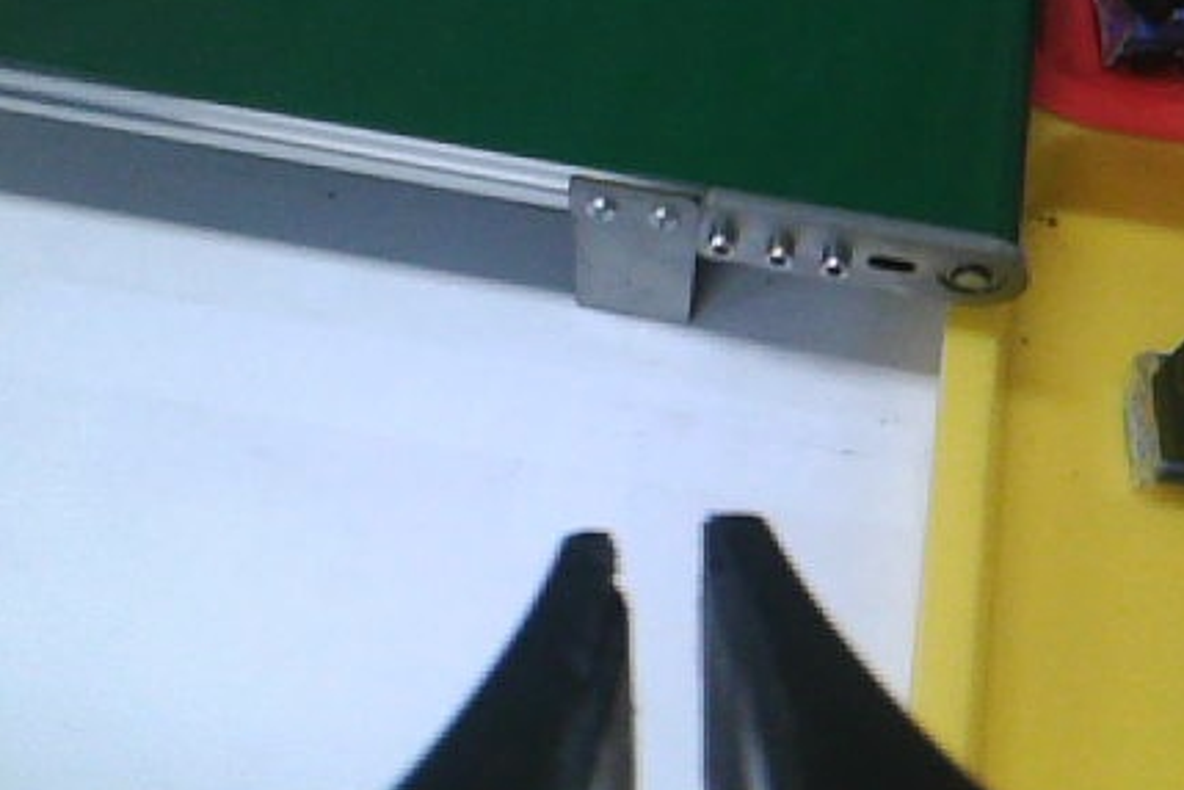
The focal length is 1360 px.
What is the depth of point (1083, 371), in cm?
38.6
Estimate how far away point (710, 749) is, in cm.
10.0
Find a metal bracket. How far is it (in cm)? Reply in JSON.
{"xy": [633, 227], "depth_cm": 34.7}
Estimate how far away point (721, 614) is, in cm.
9.7
